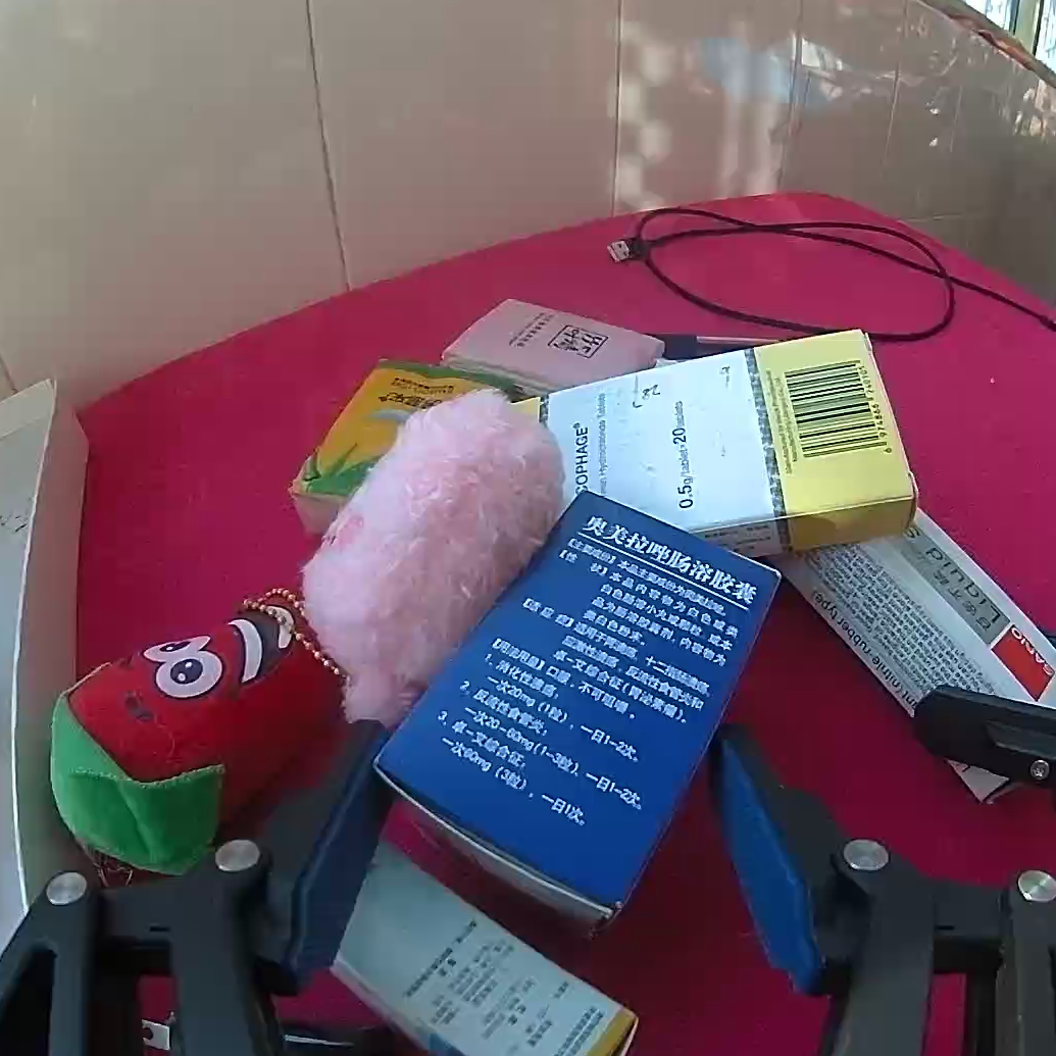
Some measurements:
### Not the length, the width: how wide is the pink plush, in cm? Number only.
3.5

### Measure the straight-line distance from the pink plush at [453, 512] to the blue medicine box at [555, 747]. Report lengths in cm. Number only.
4.7

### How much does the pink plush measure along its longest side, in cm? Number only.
6.4

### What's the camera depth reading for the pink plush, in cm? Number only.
11.6

